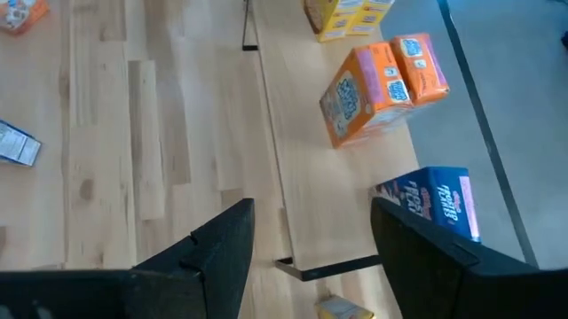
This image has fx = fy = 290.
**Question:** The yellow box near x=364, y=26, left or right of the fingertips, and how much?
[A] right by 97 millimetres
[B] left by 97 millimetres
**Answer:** A

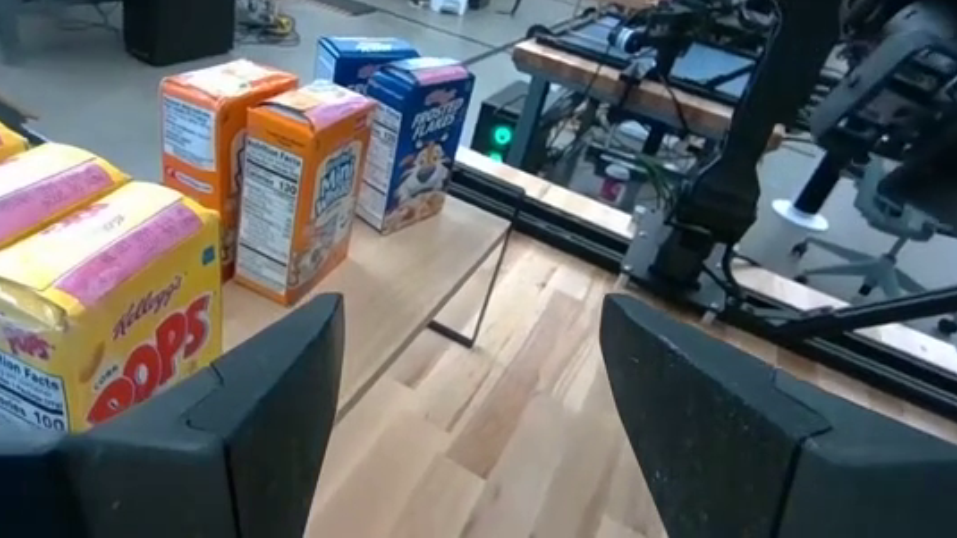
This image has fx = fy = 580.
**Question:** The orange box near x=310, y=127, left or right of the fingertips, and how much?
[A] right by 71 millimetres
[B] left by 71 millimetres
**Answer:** B

